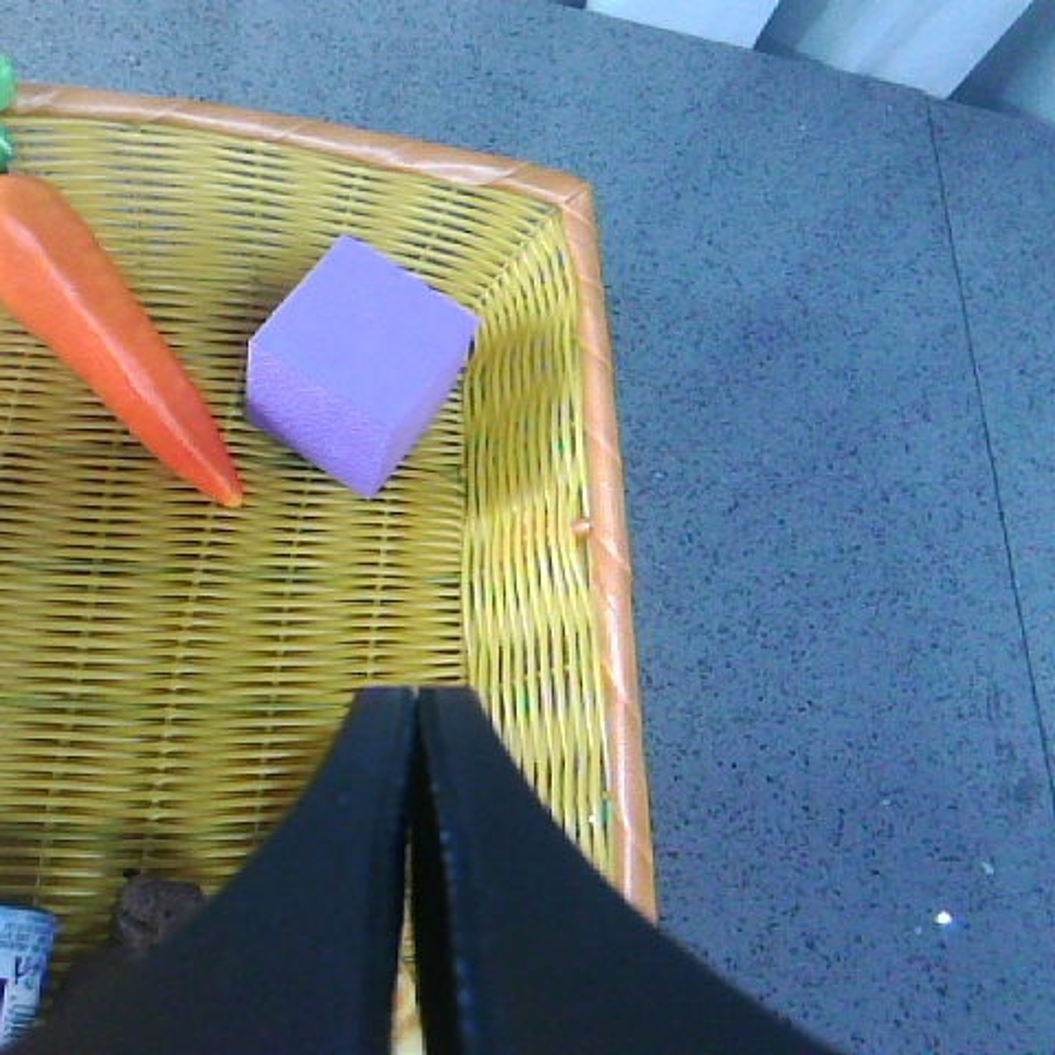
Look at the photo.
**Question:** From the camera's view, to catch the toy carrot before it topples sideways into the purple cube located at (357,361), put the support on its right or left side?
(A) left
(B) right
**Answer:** B

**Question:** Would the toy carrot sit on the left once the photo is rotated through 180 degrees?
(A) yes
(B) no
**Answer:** B

